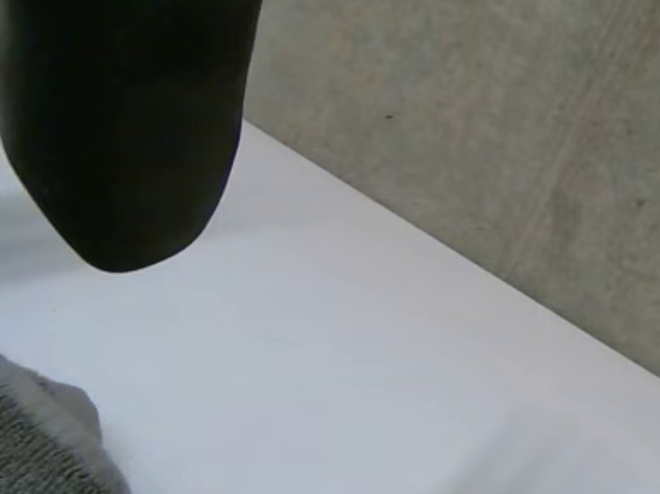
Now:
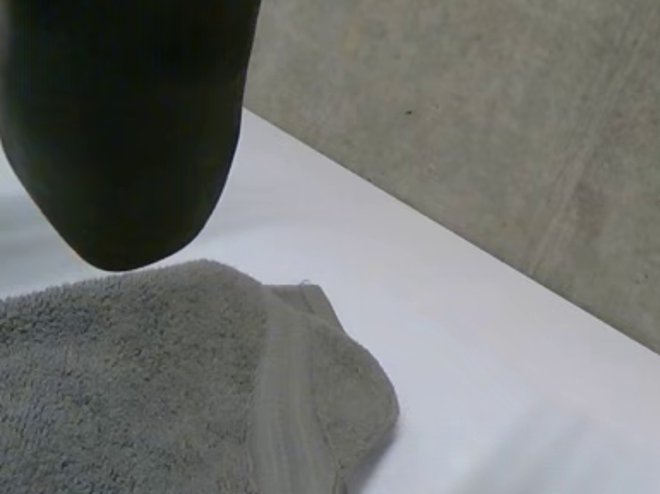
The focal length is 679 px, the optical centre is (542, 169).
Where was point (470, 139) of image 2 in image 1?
[449, 145]
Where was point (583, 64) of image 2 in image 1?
[561, 74]
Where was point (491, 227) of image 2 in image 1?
[467, 231]
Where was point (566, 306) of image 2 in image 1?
[539, 309]
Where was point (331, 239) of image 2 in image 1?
[310, 240]
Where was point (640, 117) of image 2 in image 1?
[615, 127]
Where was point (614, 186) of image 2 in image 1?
[589, 193]
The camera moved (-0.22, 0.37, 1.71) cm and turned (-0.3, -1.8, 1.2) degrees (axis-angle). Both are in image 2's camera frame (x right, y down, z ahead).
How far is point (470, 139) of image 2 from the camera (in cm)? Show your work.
In image 1: (449, 145)
Lens distortion: small
Corrected for the turn = (449, 145) rotated by (0.3, 1.8, -1.2) degrees = (470, 143)
Parallax in y = 143 - 139 = 4 px, too small to triangulate
Depth by eye: about 75.3 cm
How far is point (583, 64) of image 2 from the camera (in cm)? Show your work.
In image 1: (561, 74)
Lens distortion: small
Corrected for the turn = (561, 74) rotated by (0.3, 1.8, -1.2) degrees = (580, 70)
Parallax in y = 70 - 64 = 6 px, too small to triangulate
Depth by eye: about 69.2 cm
